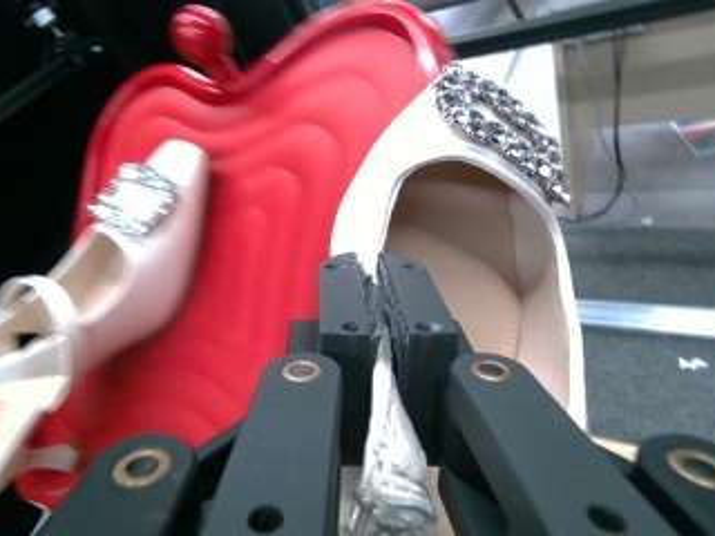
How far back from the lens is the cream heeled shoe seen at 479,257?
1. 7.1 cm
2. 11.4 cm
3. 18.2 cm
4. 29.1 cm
3
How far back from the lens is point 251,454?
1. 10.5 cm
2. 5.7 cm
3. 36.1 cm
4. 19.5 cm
2
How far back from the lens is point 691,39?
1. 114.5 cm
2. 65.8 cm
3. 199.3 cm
1
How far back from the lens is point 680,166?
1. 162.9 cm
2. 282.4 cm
1
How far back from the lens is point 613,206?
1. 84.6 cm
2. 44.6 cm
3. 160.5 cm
3
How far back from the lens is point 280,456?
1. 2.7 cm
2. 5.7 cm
2
